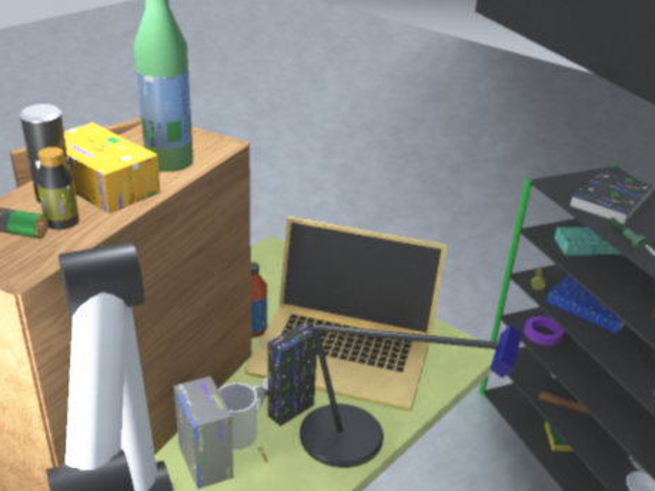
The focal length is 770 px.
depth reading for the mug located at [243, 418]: 1.28 meters.
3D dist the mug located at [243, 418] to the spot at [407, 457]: 1.13 meters.
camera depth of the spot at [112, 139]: 1.14 meters.
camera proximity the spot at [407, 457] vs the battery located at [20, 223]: The battery located at [20, 223].
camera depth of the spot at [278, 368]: 1.30 meters.
